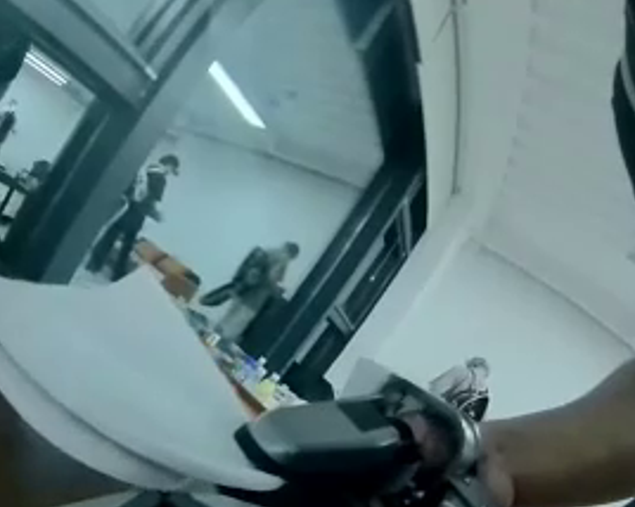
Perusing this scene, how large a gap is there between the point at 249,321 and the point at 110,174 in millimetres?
1566

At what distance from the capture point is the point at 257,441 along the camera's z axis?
0.394 ft

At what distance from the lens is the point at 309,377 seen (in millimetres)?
2444

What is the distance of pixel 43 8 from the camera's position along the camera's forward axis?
17.92 inches

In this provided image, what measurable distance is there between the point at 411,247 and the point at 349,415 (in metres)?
3.09

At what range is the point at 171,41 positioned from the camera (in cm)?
70.7

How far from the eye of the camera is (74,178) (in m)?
0.67

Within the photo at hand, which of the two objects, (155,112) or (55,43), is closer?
(55,43)

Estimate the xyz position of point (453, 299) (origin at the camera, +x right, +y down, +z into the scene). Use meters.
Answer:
(1.349, 0.416, 3.751)

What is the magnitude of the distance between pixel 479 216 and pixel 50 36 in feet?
12.21

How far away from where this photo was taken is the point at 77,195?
0.65m

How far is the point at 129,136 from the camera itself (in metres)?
0.67

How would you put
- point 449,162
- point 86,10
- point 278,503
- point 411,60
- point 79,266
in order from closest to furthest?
point 278,503, point 86,10, point 79,266, point 411,60, point 449,162

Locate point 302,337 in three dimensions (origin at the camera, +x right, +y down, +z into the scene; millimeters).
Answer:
(-78, 504, 2203)

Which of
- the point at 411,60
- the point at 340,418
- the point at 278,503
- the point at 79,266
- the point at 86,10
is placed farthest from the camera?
the point at 411,60

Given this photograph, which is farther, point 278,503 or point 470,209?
point 470,209

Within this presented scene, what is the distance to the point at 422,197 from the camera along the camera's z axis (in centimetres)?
273.7

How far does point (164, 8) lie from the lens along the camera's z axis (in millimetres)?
732

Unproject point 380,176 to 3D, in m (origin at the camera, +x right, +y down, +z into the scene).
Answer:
(0.400, -0.479, 2.430)

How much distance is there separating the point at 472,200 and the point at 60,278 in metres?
3.31

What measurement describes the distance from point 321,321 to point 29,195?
1.80m

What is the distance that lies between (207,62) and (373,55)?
1352 millimetres
